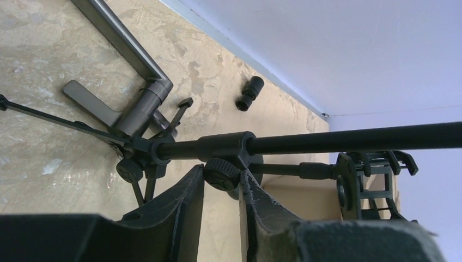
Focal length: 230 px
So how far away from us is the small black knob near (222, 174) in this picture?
13.6 cm.
